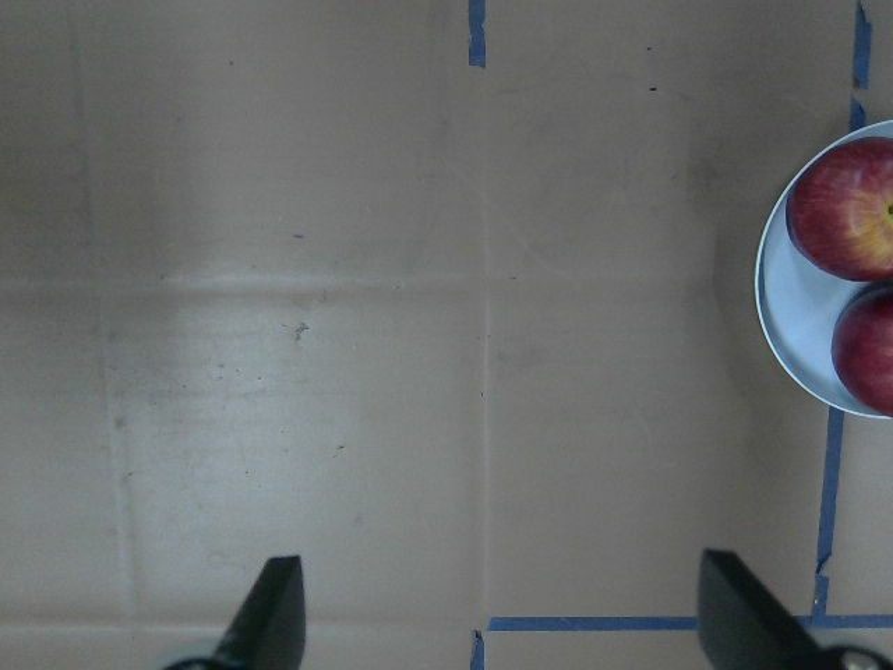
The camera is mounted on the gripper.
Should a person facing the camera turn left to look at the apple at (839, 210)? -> yes
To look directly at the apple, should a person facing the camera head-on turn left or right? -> left
